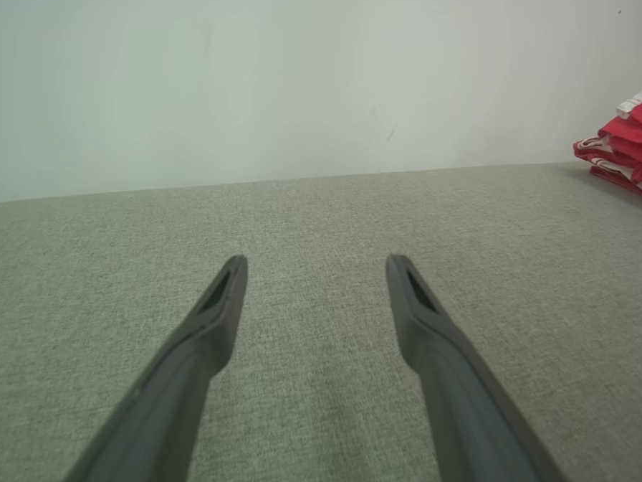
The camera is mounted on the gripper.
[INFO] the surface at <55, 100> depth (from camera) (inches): 15.1
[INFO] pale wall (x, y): <283, 76>
